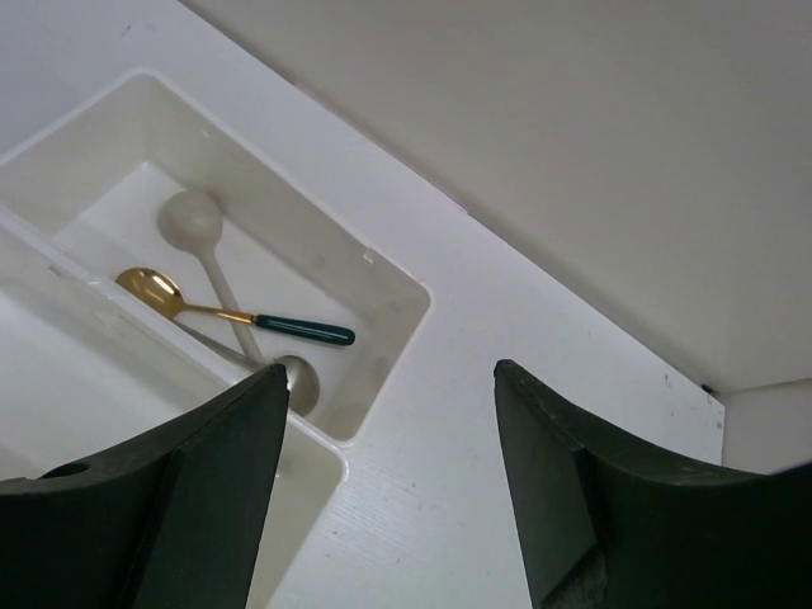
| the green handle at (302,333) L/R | left |
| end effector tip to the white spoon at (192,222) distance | 29.8 cm |
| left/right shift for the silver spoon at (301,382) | left: 7.9 cm |
